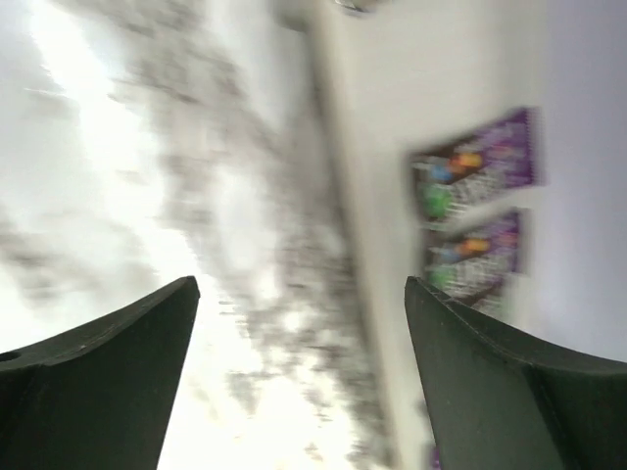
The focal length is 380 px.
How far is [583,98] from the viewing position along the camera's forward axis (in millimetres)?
368

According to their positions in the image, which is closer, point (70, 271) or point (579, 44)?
point (70, 271)

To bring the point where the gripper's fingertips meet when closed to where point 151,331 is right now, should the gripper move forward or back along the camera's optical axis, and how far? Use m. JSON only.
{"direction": "back", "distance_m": 0.040}

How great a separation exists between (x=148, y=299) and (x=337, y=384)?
0.276 m

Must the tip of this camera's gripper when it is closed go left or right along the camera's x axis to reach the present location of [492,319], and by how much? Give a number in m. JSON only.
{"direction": "right", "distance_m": 0.053}

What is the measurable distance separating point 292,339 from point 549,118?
0.273m

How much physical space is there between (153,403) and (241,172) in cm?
17.4

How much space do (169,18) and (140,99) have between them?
0.158 feet

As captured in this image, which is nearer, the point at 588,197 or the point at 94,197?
the point at 94,197

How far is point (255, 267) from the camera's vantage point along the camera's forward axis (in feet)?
0.927

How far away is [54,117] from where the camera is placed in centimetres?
19.9

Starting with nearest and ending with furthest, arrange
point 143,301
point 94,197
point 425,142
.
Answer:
point 143,301
point 94,197
point 425,142

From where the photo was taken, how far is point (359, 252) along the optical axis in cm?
32.8

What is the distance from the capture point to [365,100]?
214mm

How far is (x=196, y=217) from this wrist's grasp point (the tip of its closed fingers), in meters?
0.129

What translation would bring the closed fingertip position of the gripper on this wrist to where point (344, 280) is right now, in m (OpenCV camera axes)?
(0.030, 0.016, 0.179)

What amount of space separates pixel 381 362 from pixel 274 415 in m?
0.117

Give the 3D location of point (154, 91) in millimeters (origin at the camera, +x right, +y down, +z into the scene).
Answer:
(-93, -85, 219)

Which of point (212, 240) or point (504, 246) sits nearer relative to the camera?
point (212, 240)

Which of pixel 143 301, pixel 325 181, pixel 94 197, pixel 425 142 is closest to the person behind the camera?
pixel 143 301

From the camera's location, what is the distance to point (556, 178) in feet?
1.088

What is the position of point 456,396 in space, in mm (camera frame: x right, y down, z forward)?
(36, 40, 98)

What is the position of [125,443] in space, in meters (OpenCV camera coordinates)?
(-0.048, 0.051, 0.095)

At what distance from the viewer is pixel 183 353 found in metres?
0.136

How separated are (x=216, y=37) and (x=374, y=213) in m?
0.144

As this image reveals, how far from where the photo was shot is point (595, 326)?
1.664 feet

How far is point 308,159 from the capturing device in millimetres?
280
